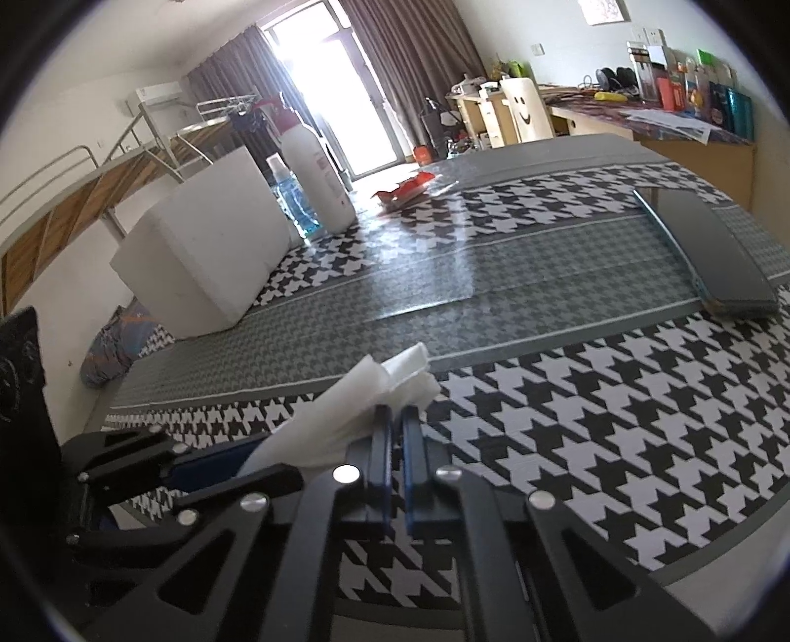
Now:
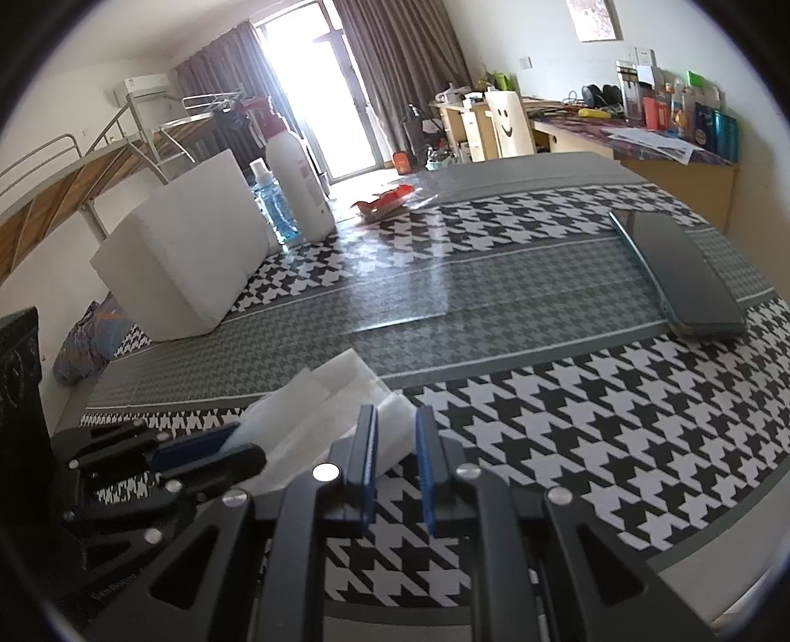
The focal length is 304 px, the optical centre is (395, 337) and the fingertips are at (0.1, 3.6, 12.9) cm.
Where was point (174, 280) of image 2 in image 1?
[194, 277]
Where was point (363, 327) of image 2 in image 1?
[386, 314]
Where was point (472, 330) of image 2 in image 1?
[499, 312]
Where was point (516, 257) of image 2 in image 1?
[541, 237]
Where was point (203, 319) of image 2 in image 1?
[225, 314]
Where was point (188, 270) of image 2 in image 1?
[209, 267]
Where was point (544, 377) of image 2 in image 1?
[575, 359]
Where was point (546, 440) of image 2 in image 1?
[579, 426]
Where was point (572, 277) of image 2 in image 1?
[600, 255]
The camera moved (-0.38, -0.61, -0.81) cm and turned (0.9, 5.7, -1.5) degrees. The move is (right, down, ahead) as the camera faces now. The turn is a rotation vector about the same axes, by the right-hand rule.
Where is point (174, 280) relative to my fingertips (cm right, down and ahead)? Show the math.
In image 1: (194, 277)
Lens distortion: too large to triangulate
Depth by eye ≈ 23.5 cm
Right of the camera ≈ -21.7 cm
Down from the camera ≈ -5.6 cm
From the fingertips = (right, down, depth) - fingertips = (-21.7, -5.6, 23.5) - (0.1, 3.6, 12.9) = (-21.8, -9.2, 10.6) cm
Between the fingers? no
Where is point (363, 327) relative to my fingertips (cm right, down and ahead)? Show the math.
In image 1: (386, 314)
Lens distortion: small
Without the rotation = (386, 314) rotated by (-0.9, -5.7, 1.5) degrees = (356, 318)
Parallax in y = 318 - 327 = -9 px, too small to triangulate
Depth by eye ≈ 21.6 cm
Right of the camera = (x - centre x) * depth / focal length = (363 - 395) * 21.6 / 304 = -2.3 cm
Down from the camera = (y - centre y) * depth / focal length = (327 - 337) * 21.6 / 304 = -0.7 cm
From the fingertips = (right, down, depth) - fingertips = (-2.3, -0.7, 21.6) - (0.1, 3.6, 12.9) = (-2.4, -4.3, 8.7) cm
Between the fingers? no
